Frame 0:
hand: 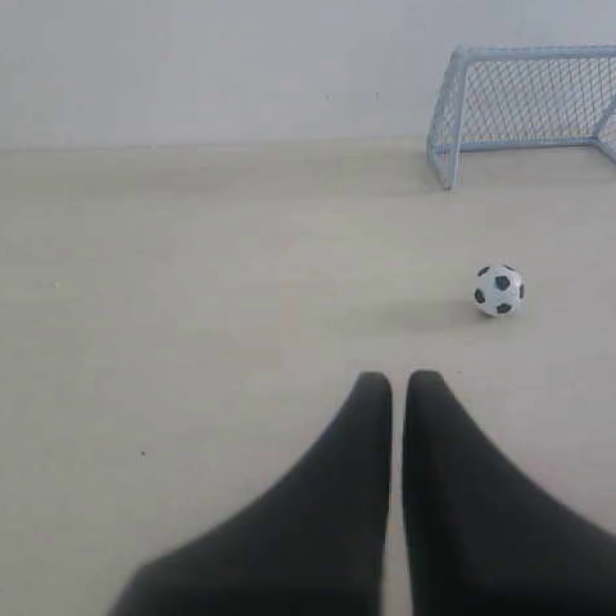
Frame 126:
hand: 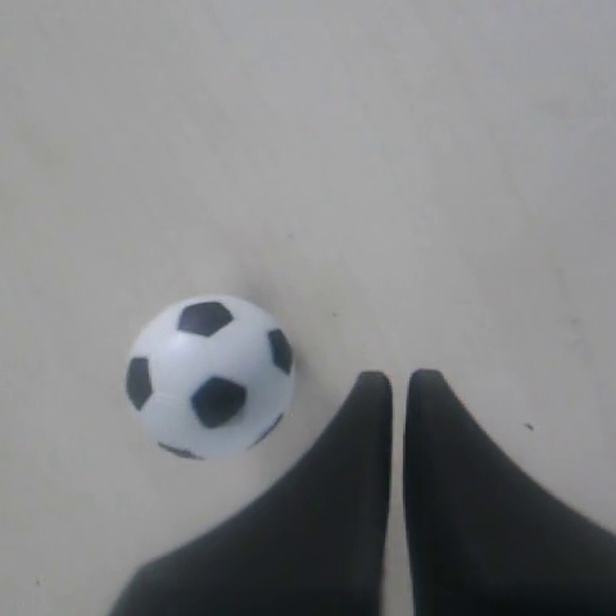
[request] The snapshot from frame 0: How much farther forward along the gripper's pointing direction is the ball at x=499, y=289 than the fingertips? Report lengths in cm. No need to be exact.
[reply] 28
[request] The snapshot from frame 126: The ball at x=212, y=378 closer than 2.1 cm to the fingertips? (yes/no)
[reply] no
